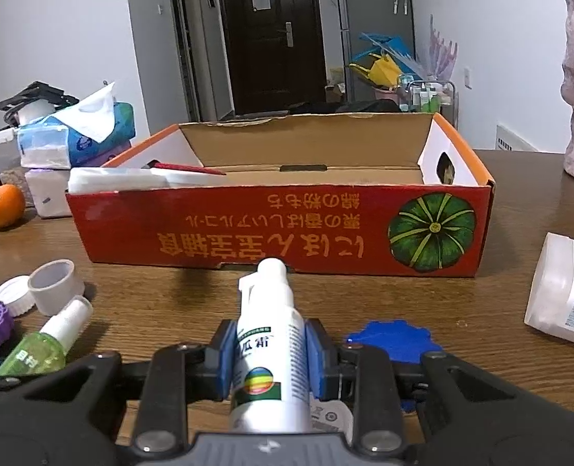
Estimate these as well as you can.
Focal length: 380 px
Prompt: The white spray bottle: more than 0.2 ft from the lens or not?
Response: Yes.

Prompt: Say whether the spot at pixel (210, 73) is located less than 30 ft from the camera that shot this.
Response: Yes.

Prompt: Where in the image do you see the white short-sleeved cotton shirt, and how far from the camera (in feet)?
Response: I can't spot any white short-sleeved cotton shirt.

